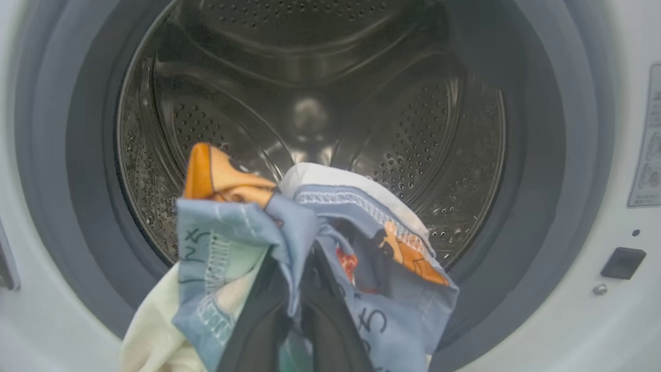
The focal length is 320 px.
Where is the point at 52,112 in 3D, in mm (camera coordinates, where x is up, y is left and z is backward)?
(35, 133, -141)

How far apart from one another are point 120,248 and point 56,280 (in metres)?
0.045

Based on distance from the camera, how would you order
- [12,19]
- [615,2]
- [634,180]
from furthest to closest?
[634,180] > [615,2] > [12,19]

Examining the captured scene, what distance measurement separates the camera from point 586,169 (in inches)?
6.80

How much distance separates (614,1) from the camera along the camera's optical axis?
0.141 metres

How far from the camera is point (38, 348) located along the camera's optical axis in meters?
0.187

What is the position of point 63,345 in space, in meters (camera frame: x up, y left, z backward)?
(-0.104, 0.174, -0.189)

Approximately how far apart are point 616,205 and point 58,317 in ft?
1.100

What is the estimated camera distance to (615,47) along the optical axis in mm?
150

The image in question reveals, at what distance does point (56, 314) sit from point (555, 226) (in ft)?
0.982

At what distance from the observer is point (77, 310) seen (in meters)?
0.180

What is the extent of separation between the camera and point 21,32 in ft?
0.379

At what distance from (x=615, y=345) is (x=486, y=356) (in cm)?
8.4

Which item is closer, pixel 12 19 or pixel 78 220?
pixel 12 19

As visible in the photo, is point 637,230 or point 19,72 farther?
point 637,230

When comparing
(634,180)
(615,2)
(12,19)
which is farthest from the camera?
(634,180)

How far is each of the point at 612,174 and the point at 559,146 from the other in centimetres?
3.2

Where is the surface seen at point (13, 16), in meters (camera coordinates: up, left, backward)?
(0.068, 0.126, -0.113)

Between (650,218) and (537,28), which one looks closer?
(537,28)

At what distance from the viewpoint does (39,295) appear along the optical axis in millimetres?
172

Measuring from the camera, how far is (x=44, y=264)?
0.164 m

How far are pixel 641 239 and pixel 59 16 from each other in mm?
324

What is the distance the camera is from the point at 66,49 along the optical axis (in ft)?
0.430
